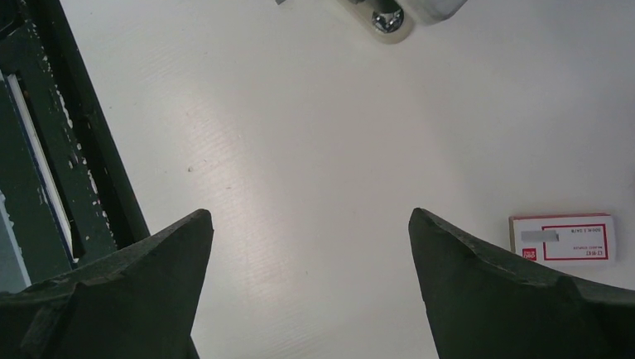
depth order the spot at 54,165 vs the small red-and-white box located at 561,238 - farther: spot at 54,165
distance from the small red-and-white box located at 561,238 to the spot at 54,165 (millimeters): 498
the spot at 266,169 distance to camera (millimeters): 337
